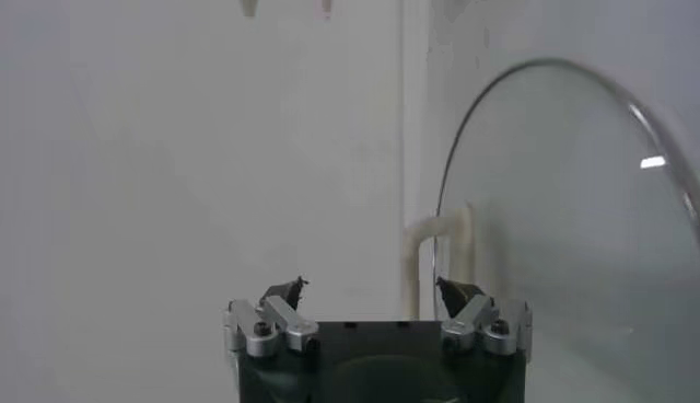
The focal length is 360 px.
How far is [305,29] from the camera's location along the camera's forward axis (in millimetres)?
593

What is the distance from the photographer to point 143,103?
0.56 metres

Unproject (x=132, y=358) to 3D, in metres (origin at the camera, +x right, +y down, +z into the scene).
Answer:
(-0.332, 0.235, 0.540)

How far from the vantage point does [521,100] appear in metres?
0.24

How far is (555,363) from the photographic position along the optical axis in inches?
7.90

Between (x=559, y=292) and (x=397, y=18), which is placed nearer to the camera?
(x=559, y=292)

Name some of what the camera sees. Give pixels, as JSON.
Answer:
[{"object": "handle", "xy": [439, 257]}]

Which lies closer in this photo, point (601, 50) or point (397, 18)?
point (601, 50)

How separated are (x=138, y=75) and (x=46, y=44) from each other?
0.14 m

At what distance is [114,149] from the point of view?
554 millimetres

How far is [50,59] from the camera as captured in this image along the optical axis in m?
0.55

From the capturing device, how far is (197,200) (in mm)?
563

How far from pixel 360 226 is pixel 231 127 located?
26.1cm

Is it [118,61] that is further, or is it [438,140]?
[118,61]

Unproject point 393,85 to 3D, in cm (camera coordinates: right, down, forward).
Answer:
(6.9, -19.4, 59.8)

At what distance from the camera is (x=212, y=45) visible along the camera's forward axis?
22.92 inches

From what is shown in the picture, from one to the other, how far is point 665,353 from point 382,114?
0.51 m

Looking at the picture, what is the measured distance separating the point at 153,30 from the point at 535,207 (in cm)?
62.3
